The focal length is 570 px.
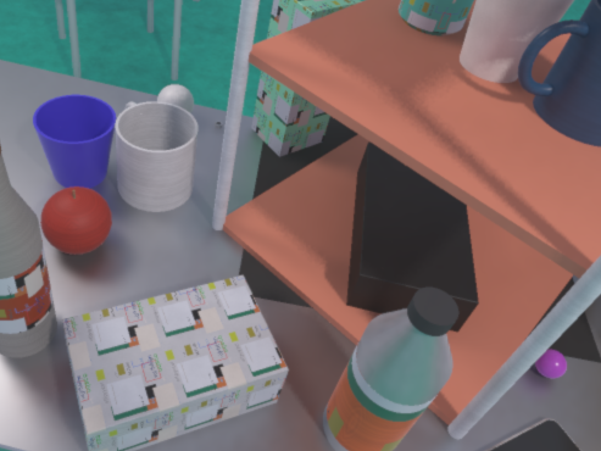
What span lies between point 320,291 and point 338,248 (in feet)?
0.222

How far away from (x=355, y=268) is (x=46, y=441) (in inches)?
12.64

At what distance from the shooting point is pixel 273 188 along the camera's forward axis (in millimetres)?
689

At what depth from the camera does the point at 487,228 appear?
2.346ft

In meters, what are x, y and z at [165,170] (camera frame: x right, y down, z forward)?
(-0.144, -0.059, 0.595)

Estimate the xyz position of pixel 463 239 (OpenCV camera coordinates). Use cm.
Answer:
(17.0, 1.4, 61.6)

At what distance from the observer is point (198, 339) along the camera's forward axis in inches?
18.60

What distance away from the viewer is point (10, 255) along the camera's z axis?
15.60 inches

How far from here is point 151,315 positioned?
1.569 ft

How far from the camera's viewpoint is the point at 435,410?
53.8 centimetres

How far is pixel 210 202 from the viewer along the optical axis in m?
0.665

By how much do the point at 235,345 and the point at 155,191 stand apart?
0.222 m

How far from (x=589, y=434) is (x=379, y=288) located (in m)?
0.230

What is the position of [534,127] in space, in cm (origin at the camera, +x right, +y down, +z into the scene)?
(18.9, -8.0, 47.8)

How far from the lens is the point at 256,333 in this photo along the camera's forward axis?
1.602ft

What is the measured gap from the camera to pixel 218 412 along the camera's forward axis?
47.6 cm
